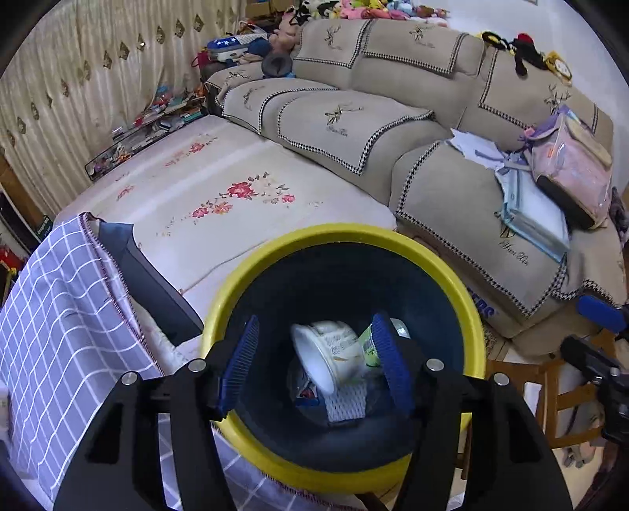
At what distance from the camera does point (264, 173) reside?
3.603ft

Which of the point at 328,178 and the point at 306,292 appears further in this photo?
the point at 328,178

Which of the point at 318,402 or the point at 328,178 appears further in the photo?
the point at 328,178

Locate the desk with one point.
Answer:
(59, 315)

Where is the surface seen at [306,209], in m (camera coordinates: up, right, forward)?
(0.191, -0.021, 0.923)

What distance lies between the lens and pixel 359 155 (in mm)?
818

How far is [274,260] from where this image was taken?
221 millimetres

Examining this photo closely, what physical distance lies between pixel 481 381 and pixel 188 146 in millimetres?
1810

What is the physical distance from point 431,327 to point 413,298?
0.037 metres

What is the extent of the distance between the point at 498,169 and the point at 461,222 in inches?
9.86

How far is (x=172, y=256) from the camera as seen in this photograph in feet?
2.727

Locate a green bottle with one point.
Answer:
(368, 342)

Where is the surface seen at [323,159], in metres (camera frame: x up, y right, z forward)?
(0.440, 0.049, 1.008)

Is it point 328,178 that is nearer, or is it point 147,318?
point 147,318

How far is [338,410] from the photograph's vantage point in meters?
0.318

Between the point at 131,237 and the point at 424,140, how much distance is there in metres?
0.956

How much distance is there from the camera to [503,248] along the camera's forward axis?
0.528 meters

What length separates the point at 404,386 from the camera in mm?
71

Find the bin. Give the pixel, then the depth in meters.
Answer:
(464, 303), 0.178 meters

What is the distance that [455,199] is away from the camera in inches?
24.30

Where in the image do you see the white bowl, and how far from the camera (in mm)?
(326, 354), 236 mm
